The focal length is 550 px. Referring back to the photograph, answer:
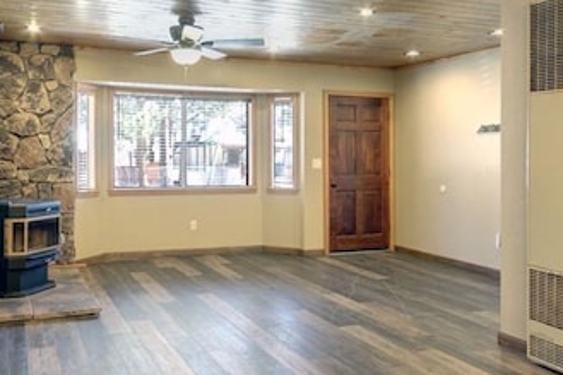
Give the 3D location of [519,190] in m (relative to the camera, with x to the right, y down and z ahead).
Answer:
(1.57, 0.01, 3.98)

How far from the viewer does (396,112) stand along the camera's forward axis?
300 inches

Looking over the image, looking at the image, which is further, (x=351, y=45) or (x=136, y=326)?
(x=351, y=45)

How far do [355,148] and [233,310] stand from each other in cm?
356

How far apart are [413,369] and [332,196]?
391cm

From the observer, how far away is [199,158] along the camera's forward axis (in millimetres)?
6954

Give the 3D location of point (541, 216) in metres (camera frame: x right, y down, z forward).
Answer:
(1.56, 0.17, 3.65)

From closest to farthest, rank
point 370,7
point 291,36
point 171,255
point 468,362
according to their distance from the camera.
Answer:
1. point 468,362
2. point 370,7
3. point 291,36
4. point 171,255

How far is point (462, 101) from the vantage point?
21.5 ft

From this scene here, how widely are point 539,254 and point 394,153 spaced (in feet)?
13.4

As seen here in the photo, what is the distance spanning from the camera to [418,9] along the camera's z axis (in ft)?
14.7

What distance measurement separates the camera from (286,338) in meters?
4.00

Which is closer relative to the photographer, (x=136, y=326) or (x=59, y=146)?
(x=136, y=326)

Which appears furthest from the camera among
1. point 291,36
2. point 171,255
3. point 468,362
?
point 171,255

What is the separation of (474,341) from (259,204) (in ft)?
12.0

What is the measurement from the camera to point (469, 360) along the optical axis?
147 inches

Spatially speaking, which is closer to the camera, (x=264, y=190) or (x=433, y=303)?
(x=433, y=303)

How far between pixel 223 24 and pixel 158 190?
2.51m

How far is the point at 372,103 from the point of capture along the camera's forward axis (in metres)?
7.60

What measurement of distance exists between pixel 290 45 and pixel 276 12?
138cm

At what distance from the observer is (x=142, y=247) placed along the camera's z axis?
658cm

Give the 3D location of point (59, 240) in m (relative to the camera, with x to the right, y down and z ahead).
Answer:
(-2.09, 0.50, 5.00)

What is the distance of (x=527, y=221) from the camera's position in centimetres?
377
